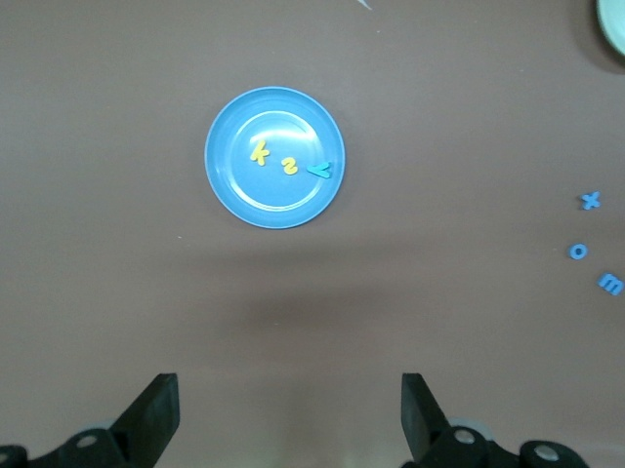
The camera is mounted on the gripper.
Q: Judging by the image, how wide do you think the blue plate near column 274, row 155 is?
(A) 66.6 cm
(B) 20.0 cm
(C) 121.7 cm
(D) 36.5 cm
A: (B)
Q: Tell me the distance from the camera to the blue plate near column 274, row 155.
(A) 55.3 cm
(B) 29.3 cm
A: (A)
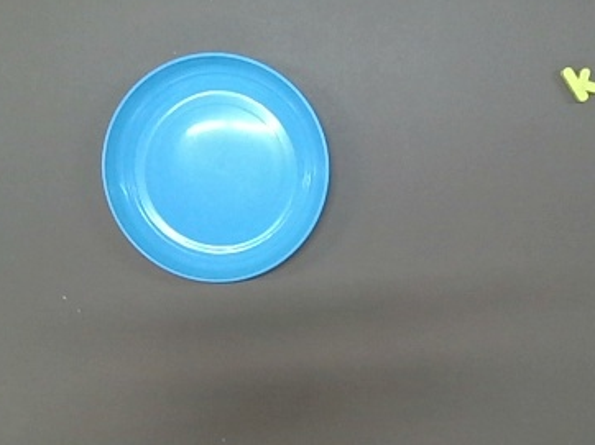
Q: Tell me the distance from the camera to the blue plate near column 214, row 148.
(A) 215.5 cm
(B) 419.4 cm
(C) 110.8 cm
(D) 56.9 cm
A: (D)
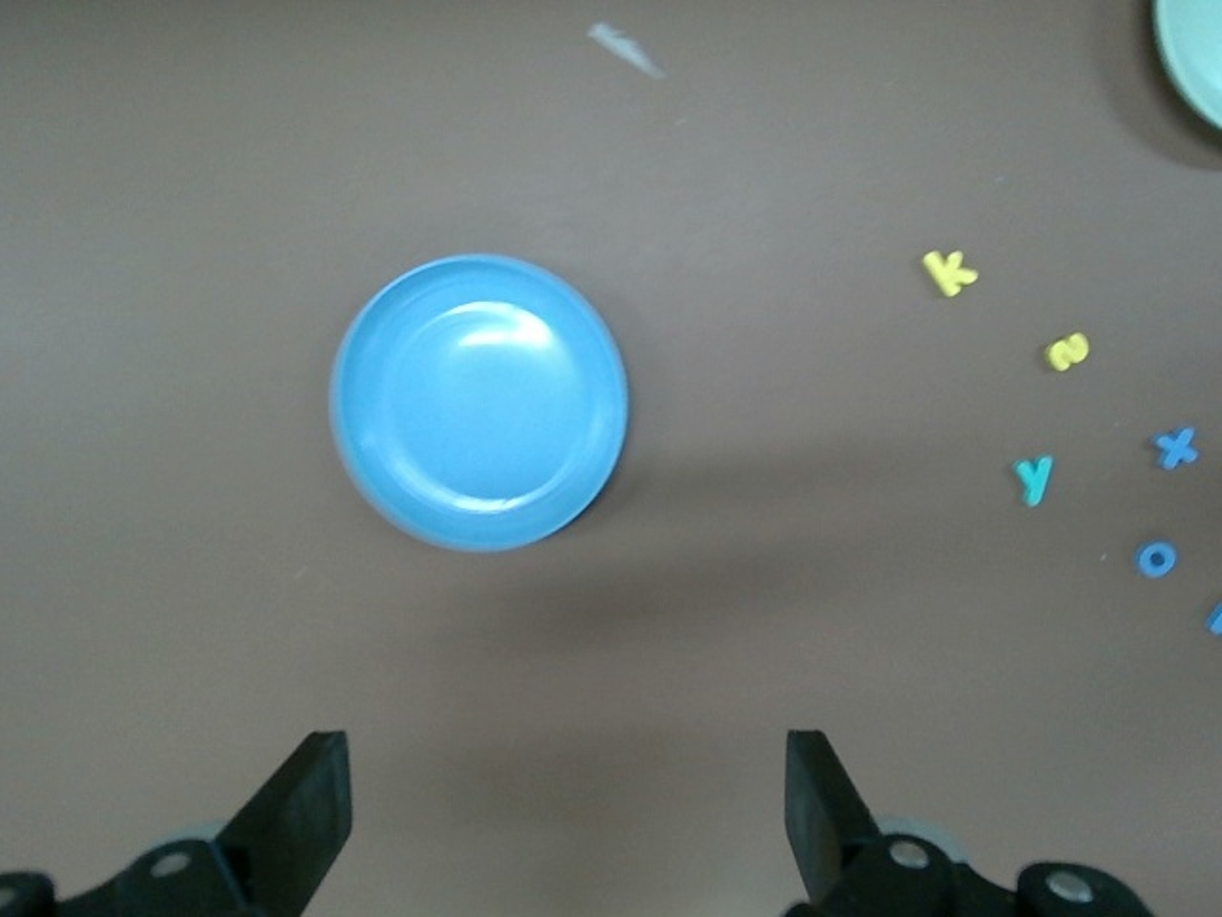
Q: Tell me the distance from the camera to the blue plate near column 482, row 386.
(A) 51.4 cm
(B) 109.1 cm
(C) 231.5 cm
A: (A)
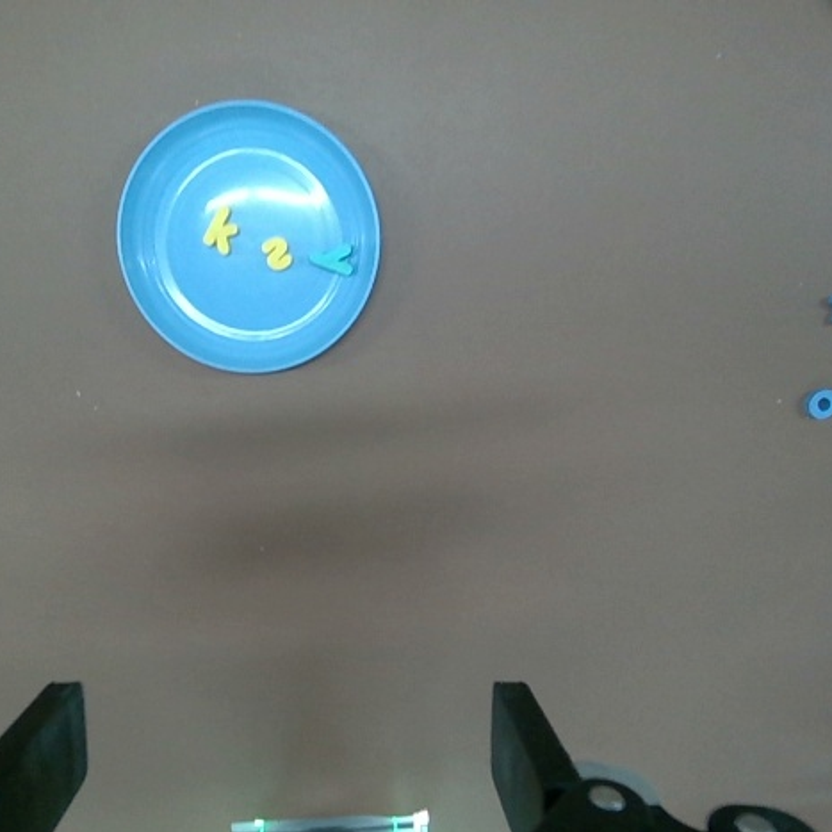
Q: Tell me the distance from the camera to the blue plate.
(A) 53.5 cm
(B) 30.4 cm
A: (A)
